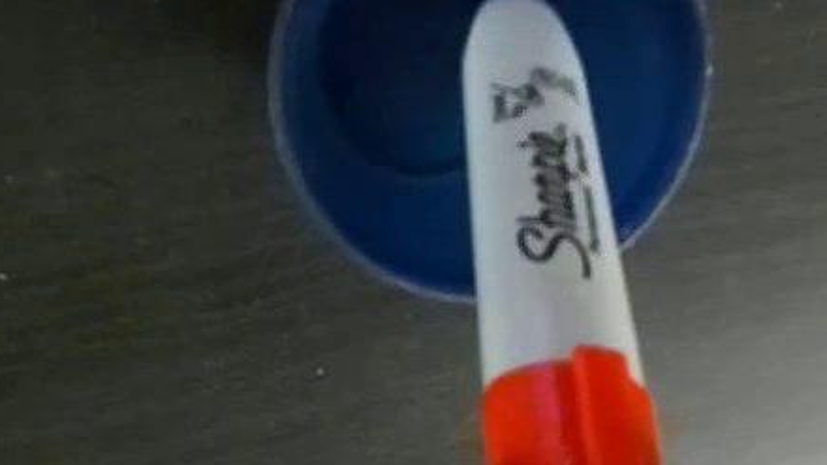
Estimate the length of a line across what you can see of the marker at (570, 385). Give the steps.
Real size ≈ 2.0 cm
Edges: (484, 394), (641, 378)
Size in the image = √((641 - 484)² + (394 - 378)²) = 158 px
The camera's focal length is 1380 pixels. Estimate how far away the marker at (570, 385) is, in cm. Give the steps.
Distance from the camera = focal length × real size / size in the image = 1380 × 2.0 / 158 = 17.5 cm
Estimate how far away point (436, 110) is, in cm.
31.2
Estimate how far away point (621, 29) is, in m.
0.260
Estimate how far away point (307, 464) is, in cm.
33.7
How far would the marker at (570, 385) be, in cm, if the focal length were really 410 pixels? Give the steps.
Distance from the camera = focal length × real size / size in the image = 410 × 2.0 / 158 = 5.2 cm
